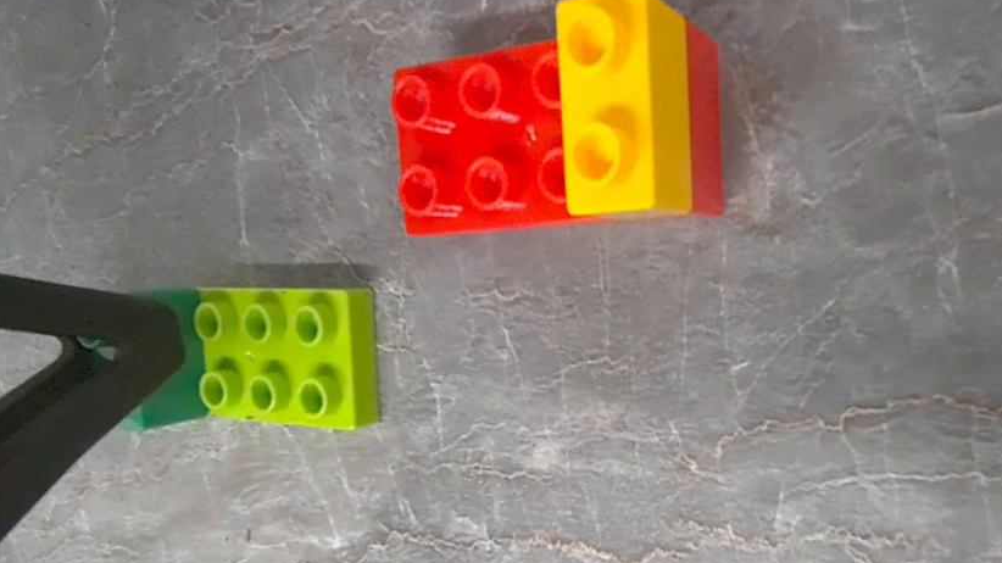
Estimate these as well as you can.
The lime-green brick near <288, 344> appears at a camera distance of 200mm.
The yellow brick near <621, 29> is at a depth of 128mm.
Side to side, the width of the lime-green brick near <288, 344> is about 30mm.
